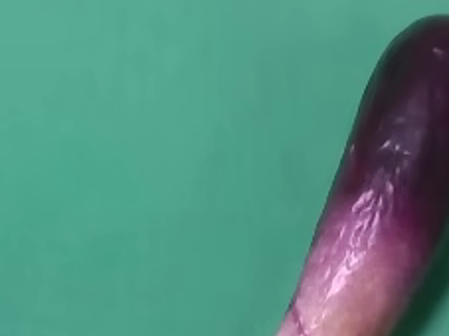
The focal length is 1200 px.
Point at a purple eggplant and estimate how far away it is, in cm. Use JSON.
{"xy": [380, 228], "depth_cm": 35.7}
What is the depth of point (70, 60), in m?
0.423
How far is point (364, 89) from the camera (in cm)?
42.1
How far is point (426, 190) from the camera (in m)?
0.361
